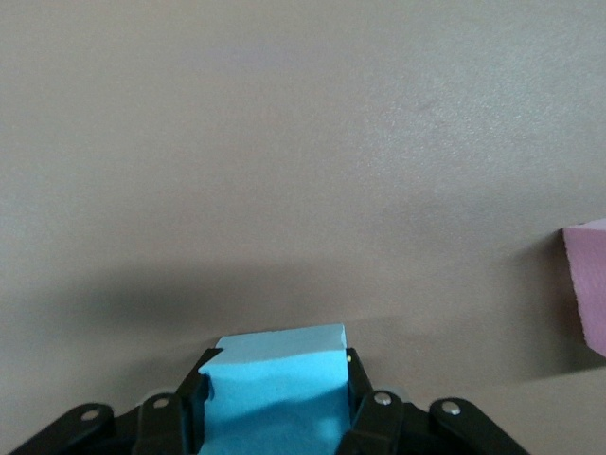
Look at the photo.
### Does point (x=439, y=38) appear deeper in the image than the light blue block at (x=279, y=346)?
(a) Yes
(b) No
a

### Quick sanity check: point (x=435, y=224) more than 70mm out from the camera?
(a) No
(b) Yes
b

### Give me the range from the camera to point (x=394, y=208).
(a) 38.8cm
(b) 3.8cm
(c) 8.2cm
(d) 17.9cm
d

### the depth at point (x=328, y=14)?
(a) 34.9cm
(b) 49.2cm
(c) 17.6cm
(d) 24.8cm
c

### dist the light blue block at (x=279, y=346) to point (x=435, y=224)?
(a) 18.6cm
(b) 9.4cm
b

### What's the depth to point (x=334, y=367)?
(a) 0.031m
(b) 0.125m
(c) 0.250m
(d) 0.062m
b

